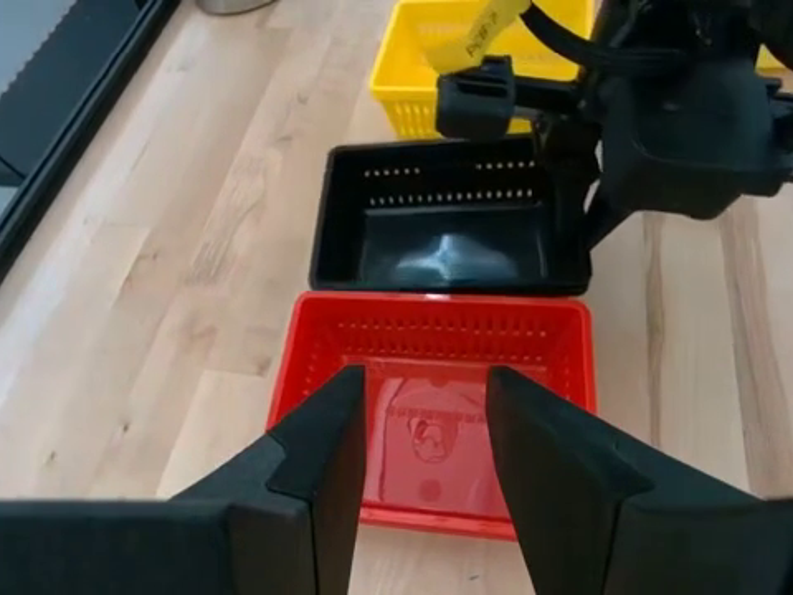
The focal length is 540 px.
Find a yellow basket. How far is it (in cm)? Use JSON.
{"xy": [400, 57], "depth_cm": 42.1}
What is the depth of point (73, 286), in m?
0.419
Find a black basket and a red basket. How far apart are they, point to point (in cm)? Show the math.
Black basket: at (436, 225), depth ~ 38.7 cm
Red basket: at (427, 339), depth ~ 31.0 cm
Gap across the image ~ 7.8 cm
Depth gap = 38.7 - 31.0 = 7.7 cm
Straight-line distance = sqrt(gap across the image**2 + depth gap**2) = sqrt(7.8**2 + 7.7**2) = 11.0 cm
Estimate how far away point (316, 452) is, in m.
0.070
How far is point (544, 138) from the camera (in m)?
0.258
